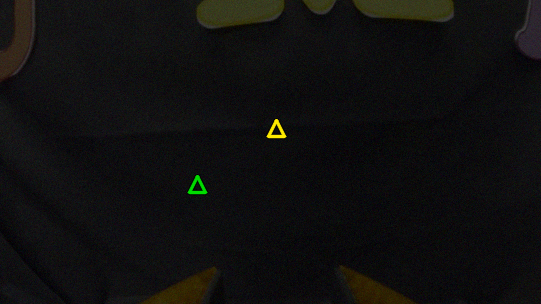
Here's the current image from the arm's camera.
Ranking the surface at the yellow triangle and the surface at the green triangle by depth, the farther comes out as the surface at the green triangle.
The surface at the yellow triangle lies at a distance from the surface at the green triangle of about 7.9 in.
